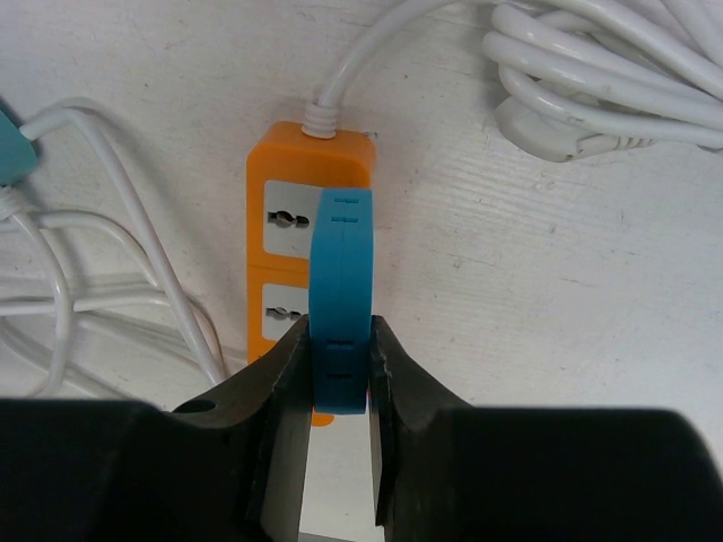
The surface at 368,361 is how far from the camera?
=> That's 4.7 inches.
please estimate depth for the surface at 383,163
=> I'd estimate 7.8 inches.
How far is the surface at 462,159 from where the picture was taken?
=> Looks like 7.6 inches.
